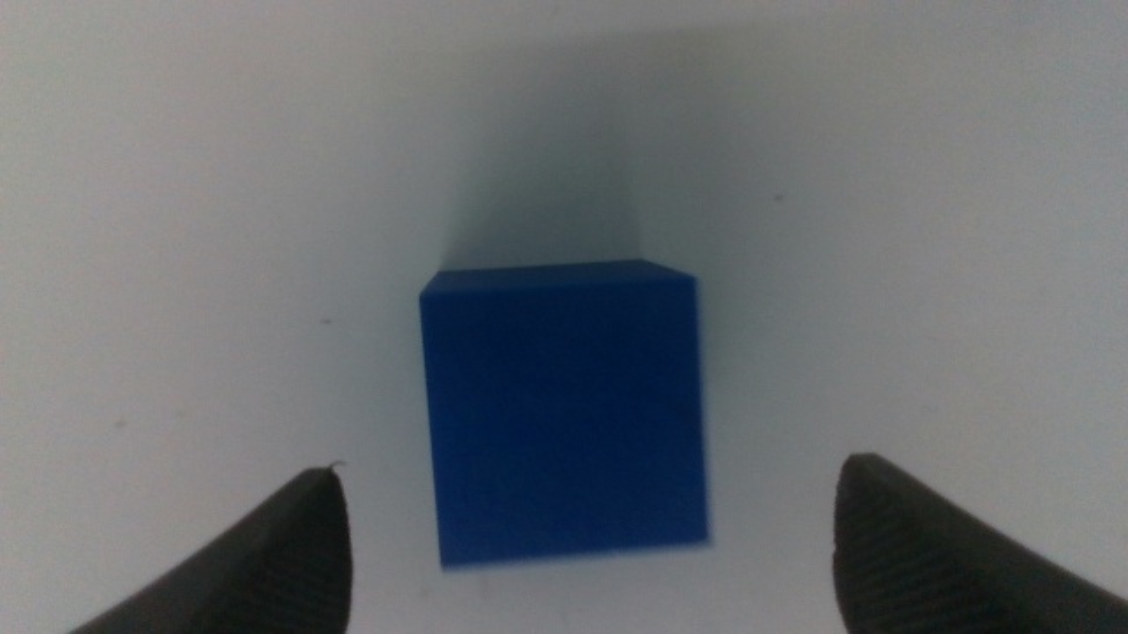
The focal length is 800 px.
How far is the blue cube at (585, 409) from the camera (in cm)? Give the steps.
Physical size: about 5.0 cm
Endpoints: (430, 421), (701, 401)
Apparent size = sqrt((701 - 430)^2 + (421 - 401)^2) = 272 px
Depth = focal length * physical size / apparent size = 800 * 5.0 / 272 = 14.7 cm
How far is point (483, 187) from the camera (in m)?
0.19
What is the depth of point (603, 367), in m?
0.14
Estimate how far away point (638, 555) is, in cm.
20.3
